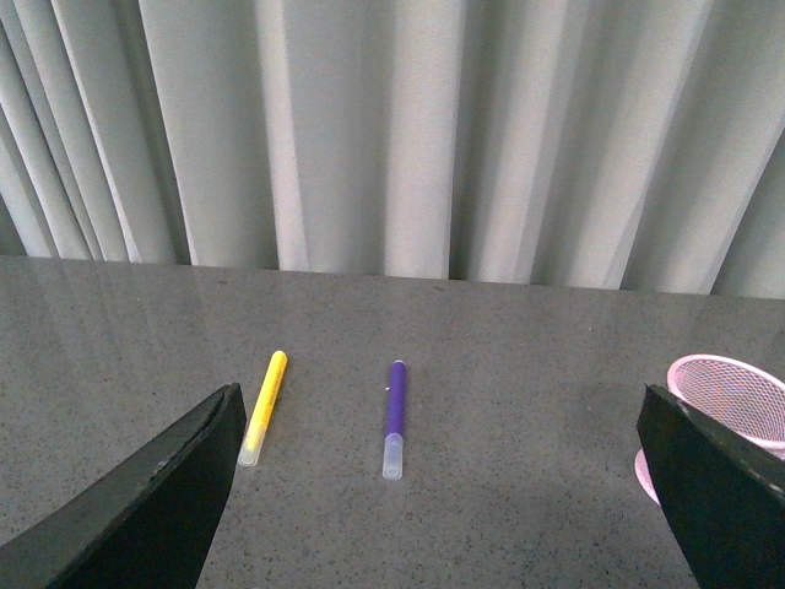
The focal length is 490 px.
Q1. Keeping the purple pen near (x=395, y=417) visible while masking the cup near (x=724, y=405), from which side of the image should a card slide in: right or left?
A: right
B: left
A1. A

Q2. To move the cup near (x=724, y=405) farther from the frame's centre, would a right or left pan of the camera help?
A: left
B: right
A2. A

